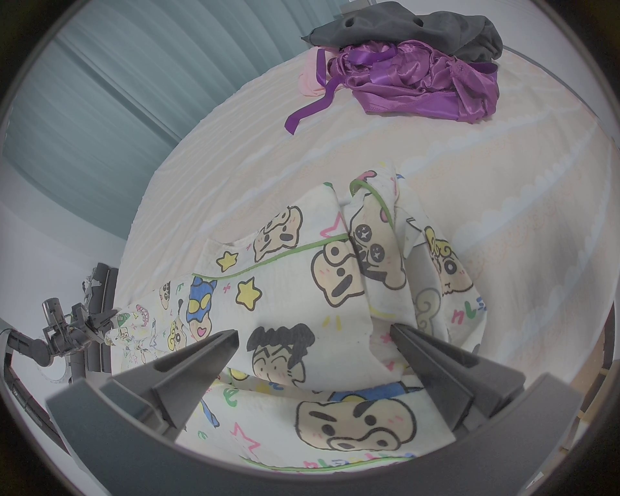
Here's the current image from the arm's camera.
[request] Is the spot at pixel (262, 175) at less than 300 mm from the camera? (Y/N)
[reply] Y
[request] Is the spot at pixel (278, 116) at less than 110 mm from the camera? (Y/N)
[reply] N
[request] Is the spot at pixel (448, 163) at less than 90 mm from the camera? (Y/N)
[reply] N
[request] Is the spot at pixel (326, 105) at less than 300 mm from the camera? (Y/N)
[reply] Y
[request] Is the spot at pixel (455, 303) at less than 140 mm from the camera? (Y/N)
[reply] Y
